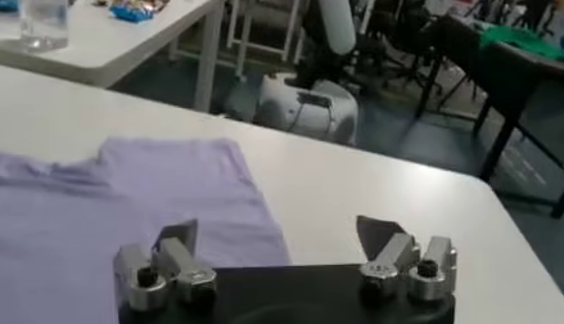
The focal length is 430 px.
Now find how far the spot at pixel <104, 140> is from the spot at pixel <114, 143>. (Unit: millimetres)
12
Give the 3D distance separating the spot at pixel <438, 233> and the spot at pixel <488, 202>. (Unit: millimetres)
135
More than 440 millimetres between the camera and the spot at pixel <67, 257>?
Nope
